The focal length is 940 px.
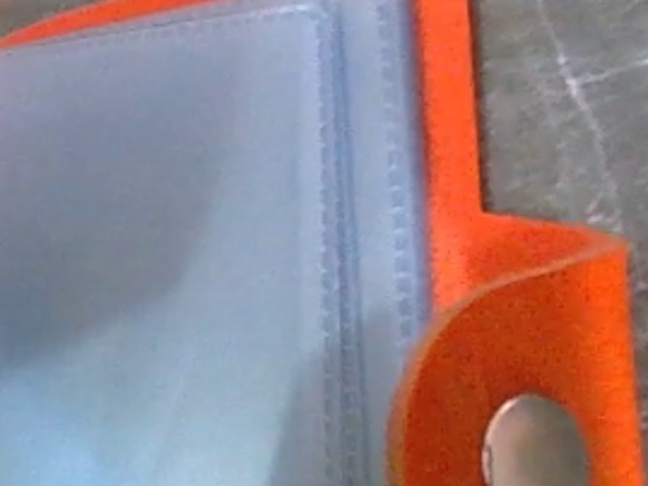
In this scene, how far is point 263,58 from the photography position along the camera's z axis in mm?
99

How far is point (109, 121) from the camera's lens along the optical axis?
0.106 metres

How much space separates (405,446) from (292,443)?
1.5 cm

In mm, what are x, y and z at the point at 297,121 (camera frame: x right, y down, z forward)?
(-3, -12, 97)

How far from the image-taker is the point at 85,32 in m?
0.109

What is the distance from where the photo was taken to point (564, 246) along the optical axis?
8.9 cm

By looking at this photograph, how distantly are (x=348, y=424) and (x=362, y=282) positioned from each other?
0.014m

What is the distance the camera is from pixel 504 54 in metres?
0.095

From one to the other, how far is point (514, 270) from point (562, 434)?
0.051 feet

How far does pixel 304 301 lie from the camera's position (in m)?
0.095

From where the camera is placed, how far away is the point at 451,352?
8.5cm

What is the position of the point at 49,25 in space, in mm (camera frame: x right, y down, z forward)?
(-35, -28, 119)

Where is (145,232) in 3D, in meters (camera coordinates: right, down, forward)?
(-0.020, -0.001, 0.103)

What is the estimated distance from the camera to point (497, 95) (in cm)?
9.5

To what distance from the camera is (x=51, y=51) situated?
0.110 m

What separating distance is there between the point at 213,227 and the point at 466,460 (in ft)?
0.117
